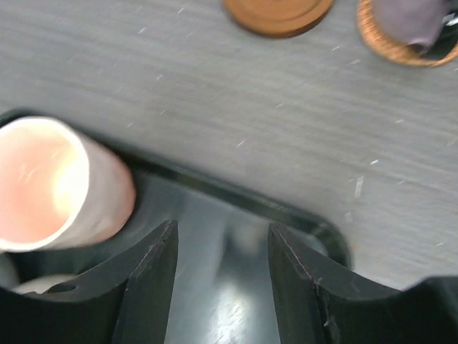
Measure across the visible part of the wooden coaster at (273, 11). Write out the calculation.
Real span ≈ 8.9 cm
Opposite edges: (228, 11), (327, 11)
Span in the image = 327 - 228 = 99 px
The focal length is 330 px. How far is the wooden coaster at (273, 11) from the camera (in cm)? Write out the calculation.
Distance from the camera = focal length × real span / span in the image = 330 × 8.9 / 99 = 29.7 cm
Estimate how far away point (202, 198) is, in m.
0.285
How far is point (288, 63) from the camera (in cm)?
29.4
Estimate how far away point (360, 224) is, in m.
0.266
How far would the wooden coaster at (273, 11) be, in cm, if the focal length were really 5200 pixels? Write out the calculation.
Distance from the camera = focal length × real span / span in the image = 5200 × 8.9 / 99 = 467.5 cm
